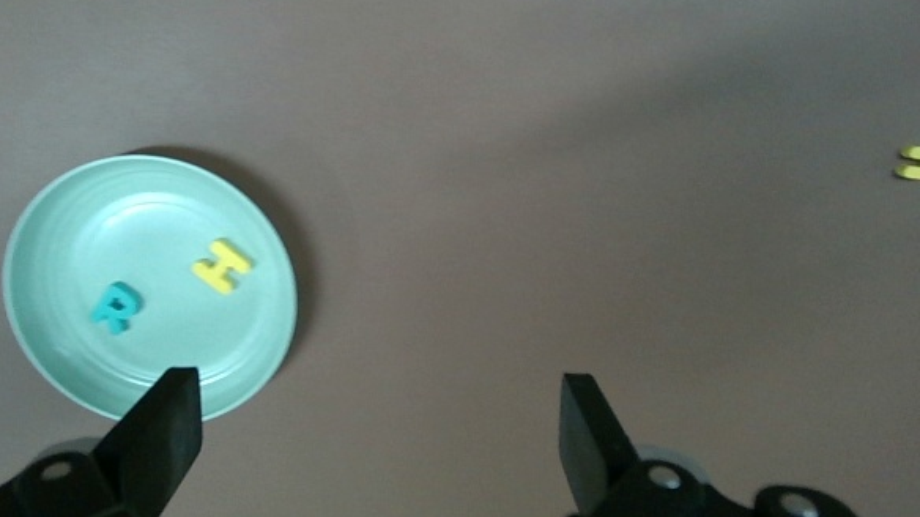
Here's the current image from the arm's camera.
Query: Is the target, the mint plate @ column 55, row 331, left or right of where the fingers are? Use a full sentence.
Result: In the photo, the mint plate @ column 55, row 331 is found to the left of the gripper.
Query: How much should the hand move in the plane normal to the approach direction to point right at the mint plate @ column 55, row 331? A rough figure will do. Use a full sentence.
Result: Aligning the claw with the mint plate @ column 55, row 331 in gripper coordinates takes 0.25m to the left and 0.08m down.
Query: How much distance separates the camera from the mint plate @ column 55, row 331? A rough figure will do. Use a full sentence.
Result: By my estimate, the mint plate @ column 55, row 331 is 0.44m from the camera.
